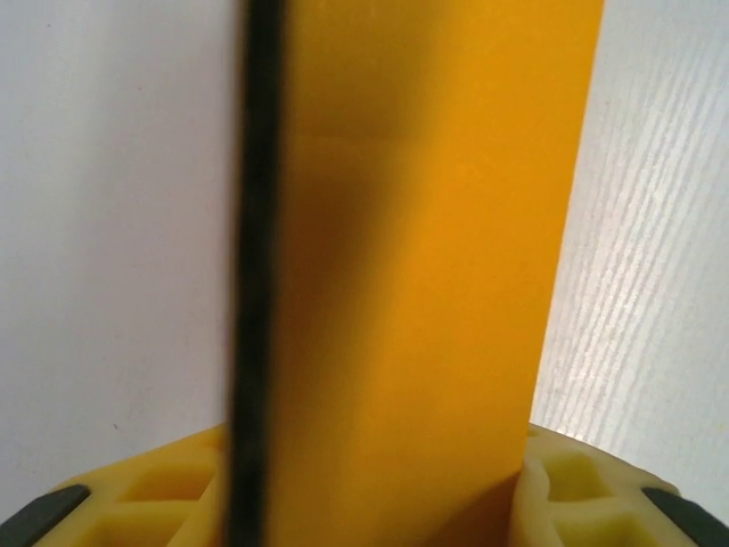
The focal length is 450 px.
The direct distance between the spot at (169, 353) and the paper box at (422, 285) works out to 14.2 centimetres.
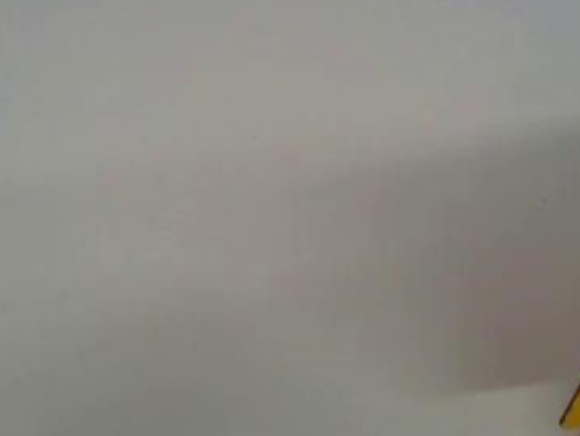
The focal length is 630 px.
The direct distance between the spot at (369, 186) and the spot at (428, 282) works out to 6.6 centimetres.
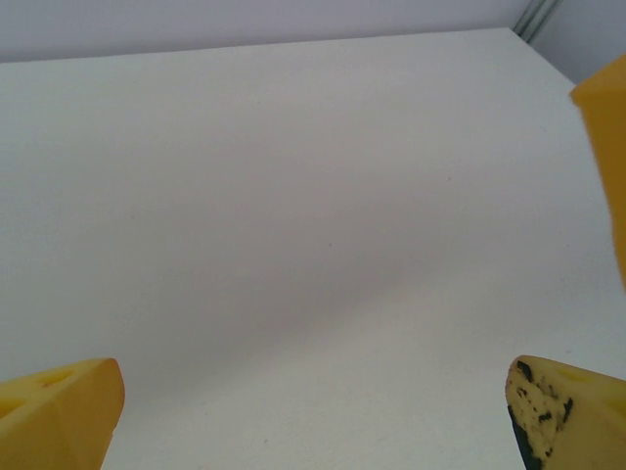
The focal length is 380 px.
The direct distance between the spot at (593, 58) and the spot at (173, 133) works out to 66.8 centimetres.
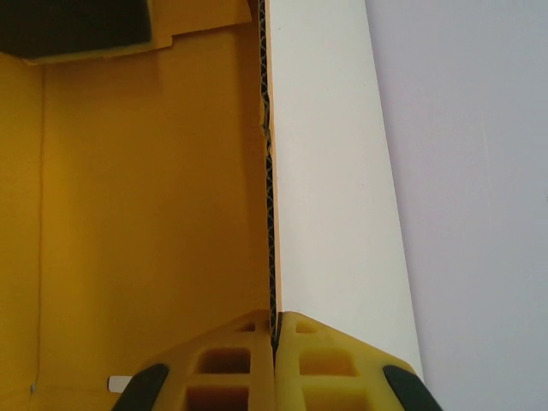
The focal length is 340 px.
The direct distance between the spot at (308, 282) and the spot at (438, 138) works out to 29.6 centimetres.
